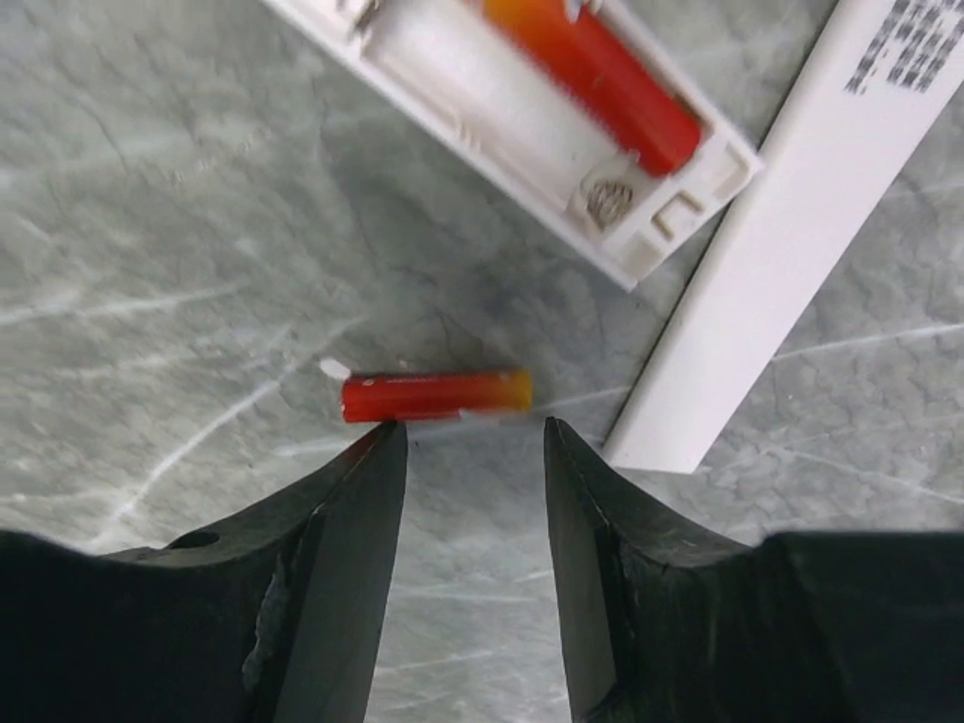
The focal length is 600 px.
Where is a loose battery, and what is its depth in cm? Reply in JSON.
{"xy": [437, 395], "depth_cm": 13.6}
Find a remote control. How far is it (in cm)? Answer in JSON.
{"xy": [467, 98], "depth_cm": 8.5}
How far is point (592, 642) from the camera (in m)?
0.073
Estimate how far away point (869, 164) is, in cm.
11.1
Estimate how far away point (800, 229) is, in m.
0.119
